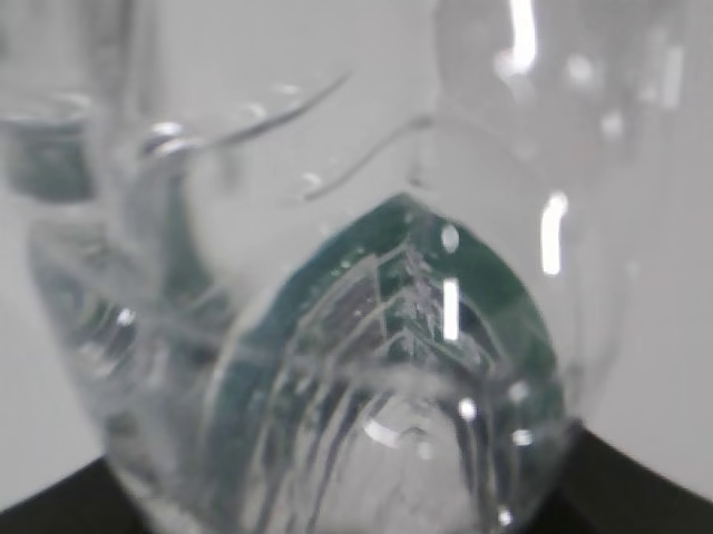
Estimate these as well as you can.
Question: How much extra depth does the surface at (40, 424) have over the surface at (654, 428)? Reply in plain English.
Answer: About 6 cm further away.

Question: What distance separates the surface at (157, 511) from the camera? Reply in plain English.
Answer: It's about 6 cm away.

Question: Quick one: the surface at (575, 447) nearer the lens than the surface at (441, 75)?
Answer: Yes

Question: Does the surface at (648, 415) or the surface at (568, 500) sit farther from the camera? Reply in plain English.
Answer: I'd go with the surface at (648, 415).

Question: How far off is the surface at (648, 415) from the surface at (568, 500)? Reply in plain English.
Answer: Estimated: 31 cm.

Question: how far between the surface at (441, 75) and the surface at (575, 447)
Reply in plain English.
Answer: 32 cm or so.

Question: Calculate the distance from the surface at (40, 424) to the surface at (157, 511). Reply in plain English.
Answer: Estimated: 39 cm.

